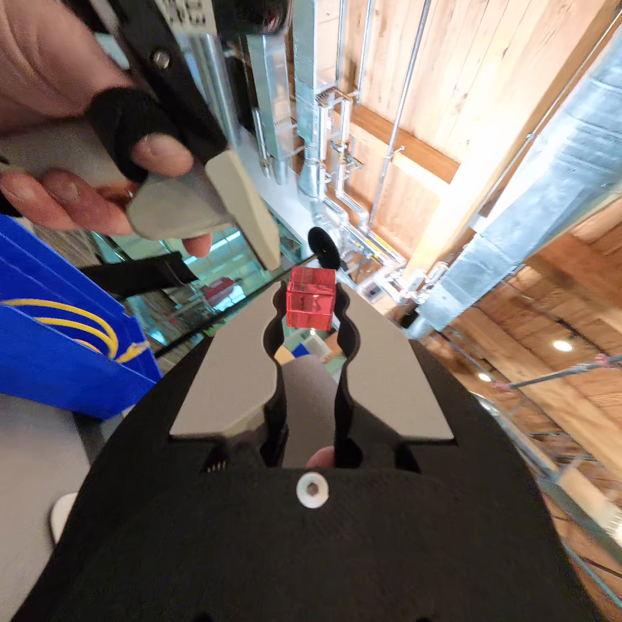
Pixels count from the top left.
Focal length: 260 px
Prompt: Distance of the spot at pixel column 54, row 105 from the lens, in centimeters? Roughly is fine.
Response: 11 cm

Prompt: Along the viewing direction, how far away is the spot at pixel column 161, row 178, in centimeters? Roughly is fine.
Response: 12 cm

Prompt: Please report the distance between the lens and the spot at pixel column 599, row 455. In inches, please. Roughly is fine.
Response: 97 in

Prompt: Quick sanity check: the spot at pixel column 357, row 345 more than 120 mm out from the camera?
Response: No

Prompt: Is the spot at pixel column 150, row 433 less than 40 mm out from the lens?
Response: No

